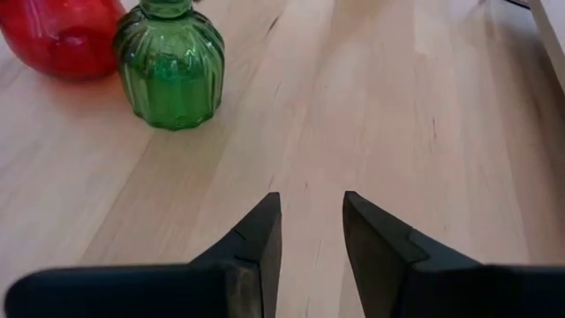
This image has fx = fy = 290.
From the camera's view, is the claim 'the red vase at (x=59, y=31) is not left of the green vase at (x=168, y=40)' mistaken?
yes
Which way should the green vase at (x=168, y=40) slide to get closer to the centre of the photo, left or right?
right
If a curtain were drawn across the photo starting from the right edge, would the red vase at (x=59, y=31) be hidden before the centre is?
no
